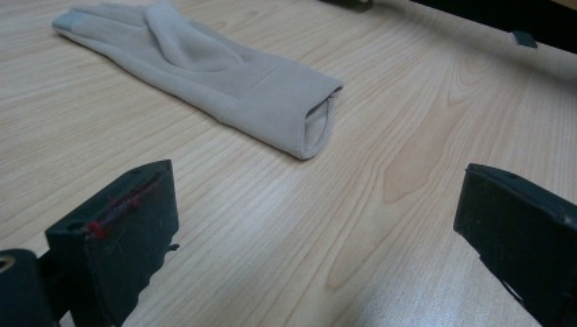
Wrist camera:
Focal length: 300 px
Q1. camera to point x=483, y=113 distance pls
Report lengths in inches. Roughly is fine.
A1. 9 in from the camera.

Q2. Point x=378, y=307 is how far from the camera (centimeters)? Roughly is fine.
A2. 12 cm.

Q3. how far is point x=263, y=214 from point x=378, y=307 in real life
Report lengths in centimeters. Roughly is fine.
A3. ~6 cm

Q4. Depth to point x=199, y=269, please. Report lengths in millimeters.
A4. It's about 120 mm away.

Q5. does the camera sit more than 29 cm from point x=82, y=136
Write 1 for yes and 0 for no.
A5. 0

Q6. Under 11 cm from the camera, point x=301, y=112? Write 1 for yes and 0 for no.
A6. 0

